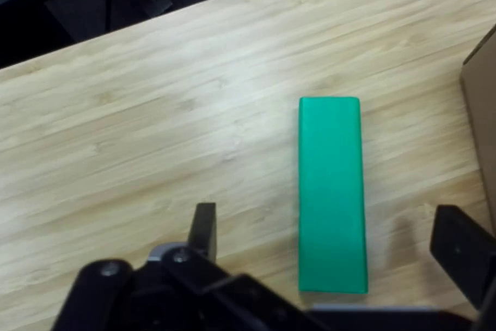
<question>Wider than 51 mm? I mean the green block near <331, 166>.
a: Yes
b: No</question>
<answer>b</answer>
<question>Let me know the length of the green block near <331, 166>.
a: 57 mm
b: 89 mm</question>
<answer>b</answer>
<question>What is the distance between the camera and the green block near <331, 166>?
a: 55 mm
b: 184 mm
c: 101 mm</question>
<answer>b</answer>
